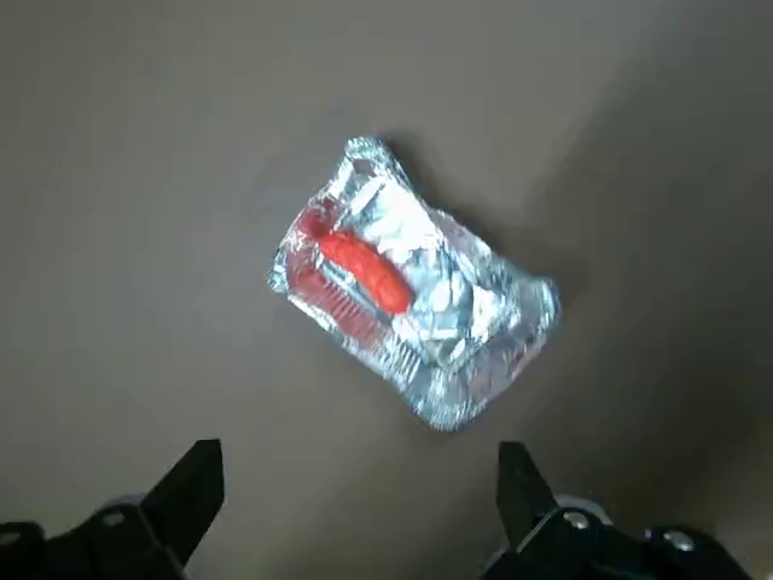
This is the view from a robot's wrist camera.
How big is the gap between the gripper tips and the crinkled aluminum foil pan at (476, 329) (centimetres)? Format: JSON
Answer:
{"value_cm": 28.0}
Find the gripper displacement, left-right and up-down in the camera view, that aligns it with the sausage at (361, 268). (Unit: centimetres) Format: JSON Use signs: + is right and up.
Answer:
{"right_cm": -2.1, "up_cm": 4.1}
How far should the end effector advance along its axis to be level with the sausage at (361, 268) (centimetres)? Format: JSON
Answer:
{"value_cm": 27.7}
